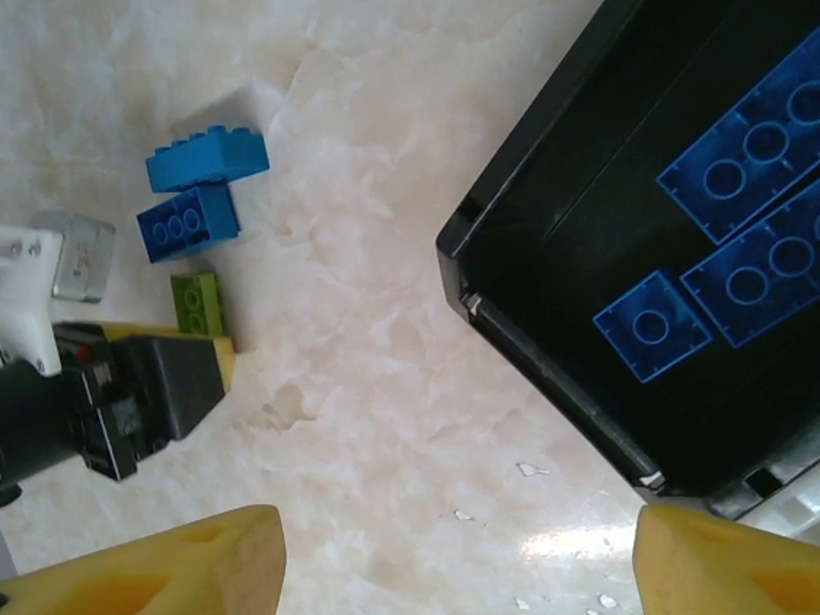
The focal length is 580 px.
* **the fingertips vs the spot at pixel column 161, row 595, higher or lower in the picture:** higher
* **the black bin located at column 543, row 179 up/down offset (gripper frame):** up 31 mm
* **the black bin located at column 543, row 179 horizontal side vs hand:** right
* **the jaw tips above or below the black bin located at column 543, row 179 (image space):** below
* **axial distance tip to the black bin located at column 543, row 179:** 120 mm
